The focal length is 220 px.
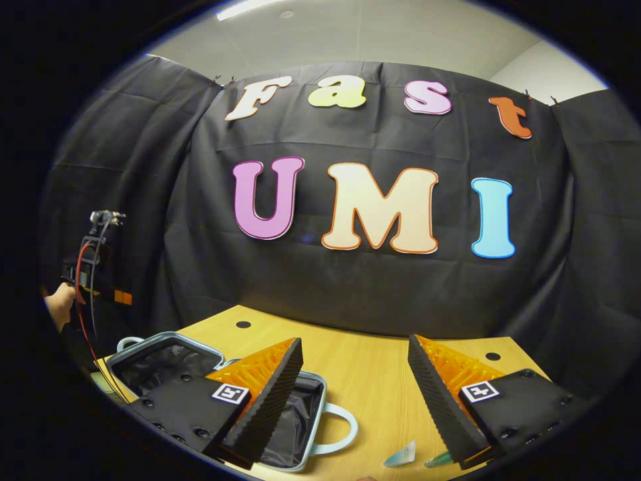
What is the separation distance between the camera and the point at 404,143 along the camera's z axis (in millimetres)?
629

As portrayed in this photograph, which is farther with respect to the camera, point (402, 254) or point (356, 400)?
point (402, 254)

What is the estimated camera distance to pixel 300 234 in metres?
0.687

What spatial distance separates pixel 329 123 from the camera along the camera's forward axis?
680mm

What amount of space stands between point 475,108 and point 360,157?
570mm

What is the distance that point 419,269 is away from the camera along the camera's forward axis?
60.0cm

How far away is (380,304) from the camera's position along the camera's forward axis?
0.640 metres

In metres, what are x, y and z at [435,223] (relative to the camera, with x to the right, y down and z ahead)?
(0.351, -0.063, 0.594)

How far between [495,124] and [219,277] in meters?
1.306

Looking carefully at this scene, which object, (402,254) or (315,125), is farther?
(315,125)

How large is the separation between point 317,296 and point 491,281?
598 mm

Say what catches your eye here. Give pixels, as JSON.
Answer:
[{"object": "suitcase", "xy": [163, 361]}]

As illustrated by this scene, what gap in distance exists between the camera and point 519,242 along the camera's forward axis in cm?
49.8

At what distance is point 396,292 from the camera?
62.3cm

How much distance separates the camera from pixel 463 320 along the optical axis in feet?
1.866

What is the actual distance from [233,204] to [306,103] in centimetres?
53.7

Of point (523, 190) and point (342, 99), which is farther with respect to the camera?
point (342, 99)

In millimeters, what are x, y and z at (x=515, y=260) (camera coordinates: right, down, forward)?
(658, 73, 504)
